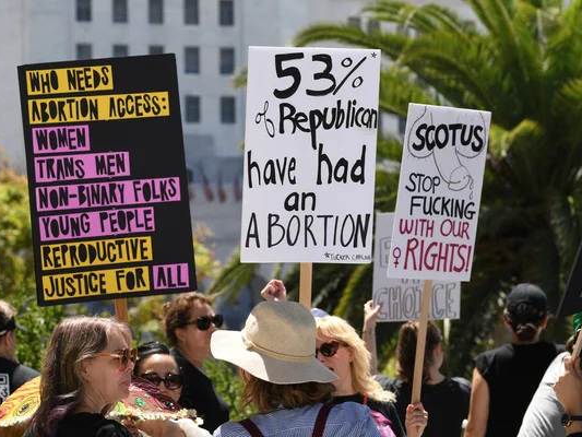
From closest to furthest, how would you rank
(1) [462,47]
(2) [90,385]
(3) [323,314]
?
1. (2) [90,385]
2. (3) [323,314]
3. (1) [462,47]

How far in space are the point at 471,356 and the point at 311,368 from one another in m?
18.4

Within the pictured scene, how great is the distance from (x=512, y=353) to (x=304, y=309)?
4276mm

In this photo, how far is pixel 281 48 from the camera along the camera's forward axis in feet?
34.1

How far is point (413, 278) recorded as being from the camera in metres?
11.2

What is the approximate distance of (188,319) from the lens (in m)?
11.7

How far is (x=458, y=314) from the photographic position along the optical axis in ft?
50.4

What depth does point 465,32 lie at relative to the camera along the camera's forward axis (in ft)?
95.0

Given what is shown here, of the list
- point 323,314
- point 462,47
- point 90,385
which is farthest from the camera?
point 462,47

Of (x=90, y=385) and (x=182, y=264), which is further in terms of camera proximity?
(x=182, y=264)

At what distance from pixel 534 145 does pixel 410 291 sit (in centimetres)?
1071

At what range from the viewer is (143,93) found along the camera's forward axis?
1074cm

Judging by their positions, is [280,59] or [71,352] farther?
[280,59]

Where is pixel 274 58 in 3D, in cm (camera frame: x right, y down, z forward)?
(-8, -77, 1041)

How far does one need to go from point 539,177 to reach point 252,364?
65.1 feet

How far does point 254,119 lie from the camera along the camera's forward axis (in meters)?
10.4

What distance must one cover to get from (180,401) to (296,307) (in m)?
3.37

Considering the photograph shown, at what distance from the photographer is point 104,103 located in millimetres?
10751

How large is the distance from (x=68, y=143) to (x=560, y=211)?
50.4 ft

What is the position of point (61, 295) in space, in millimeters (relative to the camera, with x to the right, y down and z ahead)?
(-1115, 374, 10548)

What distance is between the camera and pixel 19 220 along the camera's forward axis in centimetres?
5369

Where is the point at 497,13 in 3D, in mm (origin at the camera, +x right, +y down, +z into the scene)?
(2561, -2540, 26893)

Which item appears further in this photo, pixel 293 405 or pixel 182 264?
pixel 182 264
